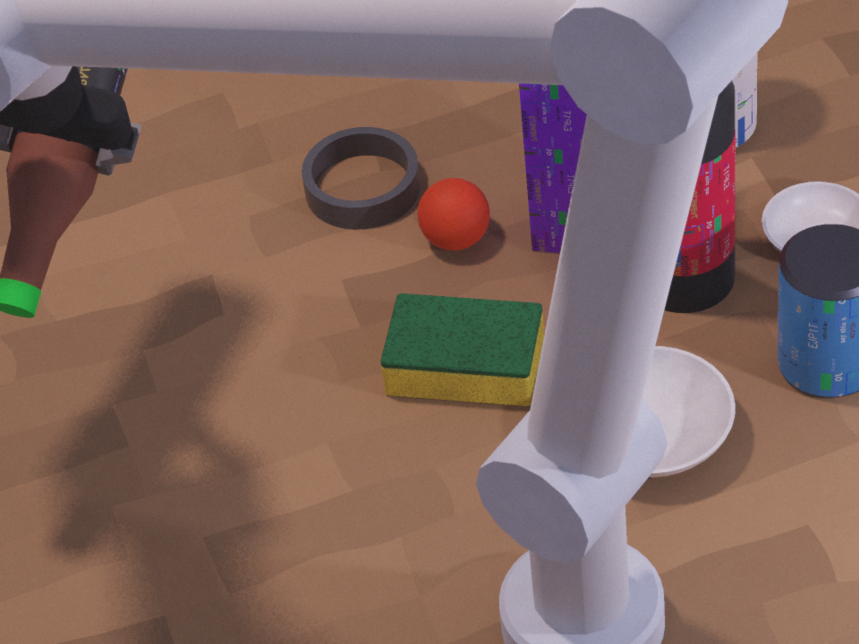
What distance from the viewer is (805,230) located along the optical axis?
1.839 meters

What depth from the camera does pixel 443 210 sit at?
1.970 m

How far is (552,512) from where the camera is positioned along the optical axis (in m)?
1.594

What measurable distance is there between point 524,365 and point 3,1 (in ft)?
1.817

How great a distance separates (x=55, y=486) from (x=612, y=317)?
0.578 metres

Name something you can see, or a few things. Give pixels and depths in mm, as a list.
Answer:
- ball (454, 214): 1969 mm
- sponge (463, 349): 1888 mm

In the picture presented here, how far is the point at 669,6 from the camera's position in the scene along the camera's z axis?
1262 millimetres

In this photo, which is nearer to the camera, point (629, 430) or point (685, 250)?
point (629, 430)

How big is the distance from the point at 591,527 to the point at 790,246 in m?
0.335

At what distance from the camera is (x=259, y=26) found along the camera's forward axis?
1390mm

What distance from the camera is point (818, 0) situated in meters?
2.172

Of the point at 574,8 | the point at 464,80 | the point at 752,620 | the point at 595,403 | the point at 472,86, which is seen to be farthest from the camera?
the point at 472,86

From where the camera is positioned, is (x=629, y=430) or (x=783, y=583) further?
(x=783, y=583)

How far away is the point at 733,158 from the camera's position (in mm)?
1864

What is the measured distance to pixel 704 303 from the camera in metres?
1.940

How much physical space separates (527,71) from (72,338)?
738 millimetres

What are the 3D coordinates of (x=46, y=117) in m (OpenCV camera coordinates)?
(-0.237, -0.127, 1.618)

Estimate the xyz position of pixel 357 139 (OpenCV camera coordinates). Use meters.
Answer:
(-0.057, -0.145, 2.078)
